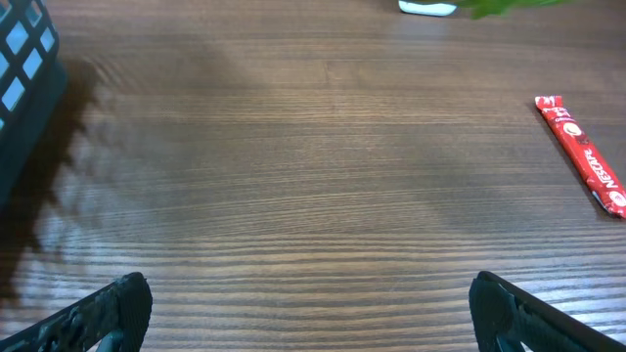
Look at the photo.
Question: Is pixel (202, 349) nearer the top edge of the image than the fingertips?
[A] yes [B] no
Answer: [B] no

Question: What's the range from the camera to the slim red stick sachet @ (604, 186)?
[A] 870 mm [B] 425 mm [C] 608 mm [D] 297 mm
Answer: [D] 297 mm

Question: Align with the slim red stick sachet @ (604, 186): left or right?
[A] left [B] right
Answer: [B] right

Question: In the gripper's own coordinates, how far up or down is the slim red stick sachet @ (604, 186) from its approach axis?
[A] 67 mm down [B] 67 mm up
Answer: [A] 67 mm down

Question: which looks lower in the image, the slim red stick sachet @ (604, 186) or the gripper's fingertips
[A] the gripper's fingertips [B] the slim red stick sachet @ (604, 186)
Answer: [A] the gripper's fingertips

